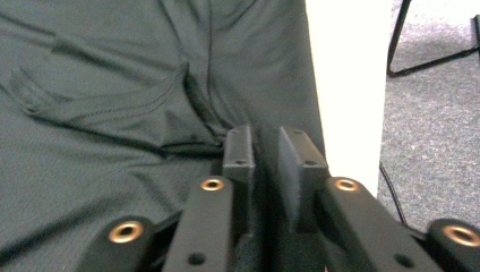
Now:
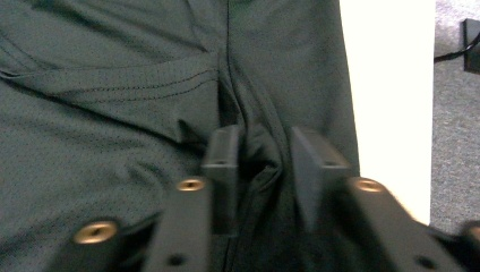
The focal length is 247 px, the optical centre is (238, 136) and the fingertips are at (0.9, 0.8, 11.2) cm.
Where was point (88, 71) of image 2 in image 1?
[94, 98]
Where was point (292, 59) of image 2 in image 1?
[266, 75]
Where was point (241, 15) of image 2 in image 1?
[221, 41]
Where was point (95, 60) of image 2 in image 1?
[99, 91]
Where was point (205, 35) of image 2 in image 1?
[190, 61]
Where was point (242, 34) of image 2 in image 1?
[222, 57]
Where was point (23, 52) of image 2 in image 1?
[43, 90]
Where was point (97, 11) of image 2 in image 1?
[102, 51]
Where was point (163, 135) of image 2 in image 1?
[154, 147]
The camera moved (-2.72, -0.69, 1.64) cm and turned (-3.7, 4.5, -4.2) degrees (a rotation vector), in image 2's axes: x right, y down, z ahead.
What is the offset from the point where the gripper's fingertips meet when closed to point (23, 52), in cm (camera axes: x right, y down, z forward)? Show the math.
In image 1: (43, 90)
Lens distortion: small, but there's too little parallax to triangulate reliably
Estimated depth ≈ 14.8 cm
Right of the camera ≈ -13.1 cm
Down from the camera ≈ -5.1 cm
Offset = (right, down, depth) − fingertips = (-13.1, -5.1, 14.8) − (0.9, 0.8, 11.2) = (-14.0, -5.9, 3.6) cm
Between the fingers? no
